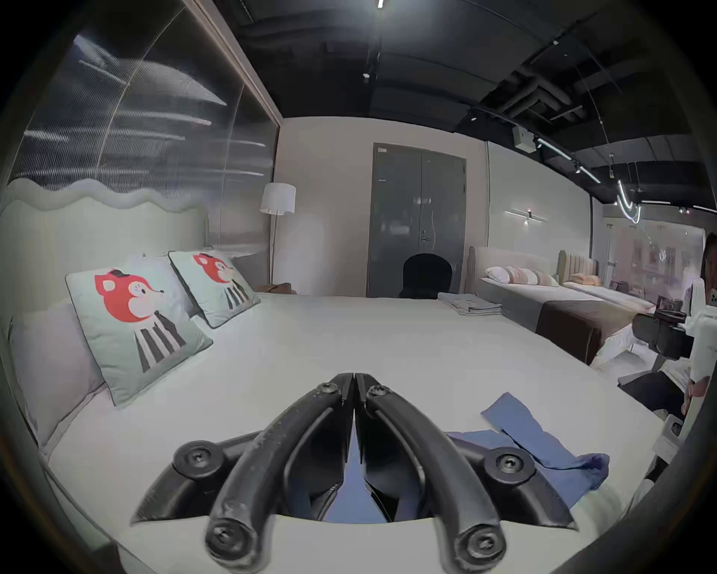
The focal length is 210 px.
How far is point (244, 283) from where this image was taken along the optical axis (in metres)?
1.03

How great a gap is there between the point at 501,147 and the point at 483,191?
1.03m

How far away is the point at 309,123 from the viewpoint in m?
2.44

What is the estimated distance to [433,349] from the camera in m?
0.69

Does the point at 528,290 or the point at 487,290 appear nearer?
the point at 528,290

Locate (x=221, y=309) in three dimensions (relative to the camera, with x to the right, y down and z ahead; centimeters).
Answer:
(-59.5, 10.1, 79.4)

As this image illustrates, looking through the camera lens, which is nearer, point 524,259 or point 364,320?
point 364,320

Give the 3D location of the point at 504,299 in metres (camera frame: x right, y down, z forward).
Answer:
(1.710, 0.146, 2.122)

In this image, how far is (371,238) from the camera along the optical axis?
2839 mm

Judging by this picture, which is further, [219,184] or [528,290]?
[528,290]

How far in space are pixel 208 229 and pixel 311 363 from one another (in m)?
1.33

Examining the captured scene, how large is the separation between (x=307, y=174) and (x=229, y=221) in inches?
55.55

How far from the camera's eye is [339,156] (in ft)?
8.44

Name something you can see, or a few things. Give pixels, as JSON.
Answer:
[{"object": "T-shirt", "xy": [543, 446]}]

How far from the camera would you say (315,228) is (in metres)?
2.75

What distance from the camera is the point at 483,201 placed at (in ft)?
9.12

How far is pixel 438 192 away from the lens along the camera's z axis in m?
2.74

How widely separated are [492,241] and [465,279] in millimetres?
764
